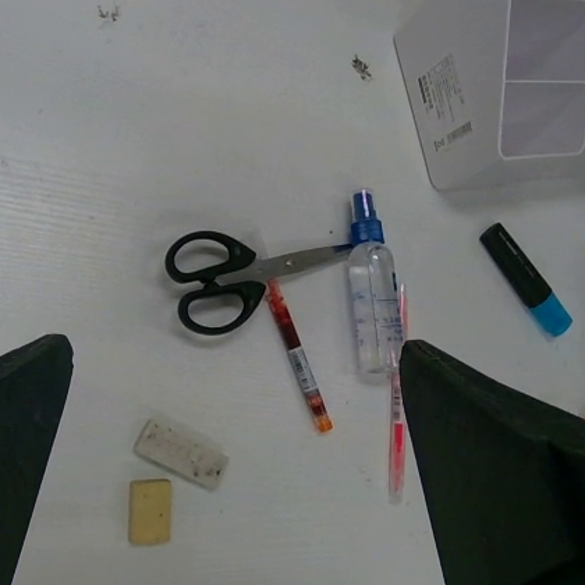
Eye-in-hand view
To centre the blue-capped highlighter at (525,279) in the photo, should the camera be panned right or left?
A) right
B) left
A) right
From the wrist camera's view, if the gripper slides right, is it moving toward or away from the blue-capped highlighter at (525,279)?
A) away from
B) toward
B) toward
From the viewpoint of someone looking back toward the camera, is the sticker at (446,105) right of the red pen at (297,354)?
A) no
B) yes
A) no
